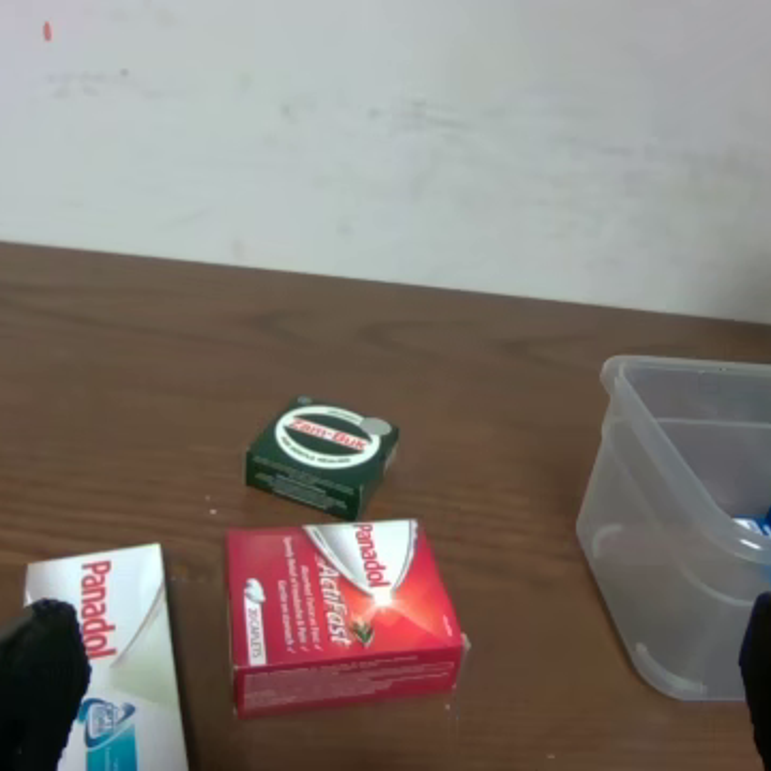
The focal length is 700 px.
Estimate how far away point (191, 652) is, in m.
0.279
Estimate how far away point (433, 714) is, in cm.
27.1
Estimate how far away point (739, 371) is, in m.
0.345
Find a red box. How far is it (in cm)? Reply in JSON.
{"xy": [345, 635], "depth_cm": 26.1}
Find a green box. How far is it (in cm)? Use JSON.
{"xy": [318, 459], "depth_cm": 35.6}
